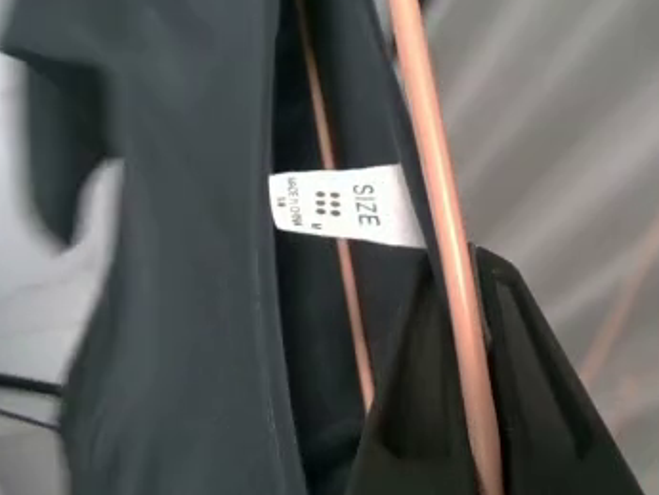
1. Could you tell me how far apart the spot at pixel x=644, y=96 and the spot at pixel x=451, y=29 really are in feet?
1.8
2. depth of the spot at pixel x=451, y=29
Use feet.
4.9
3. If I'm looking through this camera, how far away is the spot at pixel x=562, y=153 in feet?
4.2
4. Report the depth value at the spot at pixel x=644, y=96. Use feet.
3.5
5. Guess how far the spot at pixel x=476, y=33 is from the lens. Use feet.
4.7
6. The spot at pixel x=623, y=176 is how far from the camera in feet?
3.7
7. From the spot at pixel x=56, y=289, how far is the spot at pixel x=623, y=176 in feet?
3.7
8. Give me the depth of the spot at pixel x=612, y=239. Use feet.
3.9
